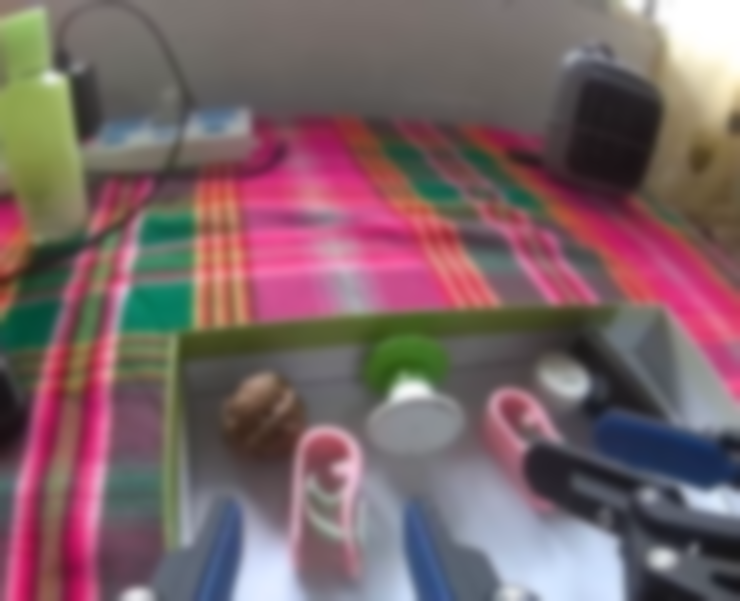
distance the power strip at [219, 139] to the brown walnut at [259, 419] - 27.4 cm
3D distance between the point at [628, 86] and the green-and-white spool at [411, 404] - 38.5 cm
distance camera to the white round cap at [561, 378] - 18.9 cm
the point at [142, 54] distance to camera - 43.9 cm
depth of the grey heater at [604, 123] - 37.9 cm
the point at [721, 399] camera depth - 18.2 cm
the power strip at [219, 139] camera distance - 34.8 cm
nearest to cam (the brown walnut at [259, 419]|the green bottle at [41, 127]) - the brown walnut
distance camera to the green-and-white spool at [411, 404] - 15.2 cm
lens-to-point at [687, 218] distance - 64.5 cm
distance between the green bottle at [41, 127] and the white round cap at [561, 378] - 30.6 cm
